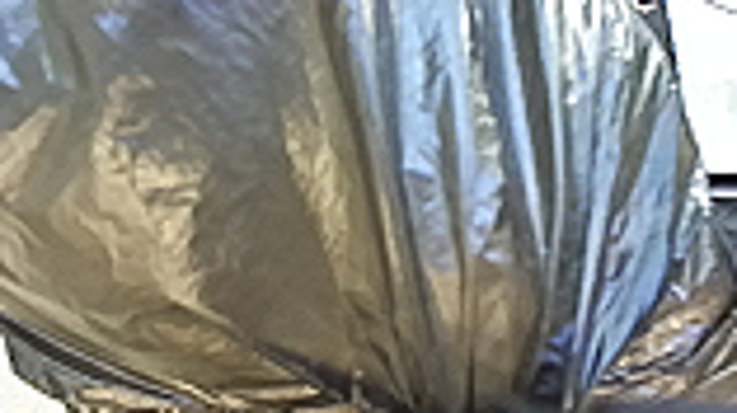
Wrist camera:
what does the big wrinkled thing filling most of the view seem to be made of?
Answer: shiny foil or thin plastic film
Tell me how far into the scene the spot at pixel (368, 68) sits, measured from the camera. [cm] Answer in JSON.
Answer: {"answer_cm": 12.3}
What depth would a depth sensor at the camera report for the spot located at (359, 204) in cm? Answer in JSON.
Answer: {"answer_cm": 12.8}
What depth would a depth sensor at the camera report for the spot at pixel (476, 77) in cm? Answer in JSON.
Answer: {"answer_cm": 12.9}
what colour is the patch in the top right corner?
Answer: it's mostly white.
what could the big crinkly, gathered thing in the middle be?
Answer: some kind of shiny bag or wrapper
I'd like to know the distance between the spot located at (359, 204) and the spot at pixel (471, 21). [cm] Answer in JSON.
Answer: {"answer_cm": 6.4}
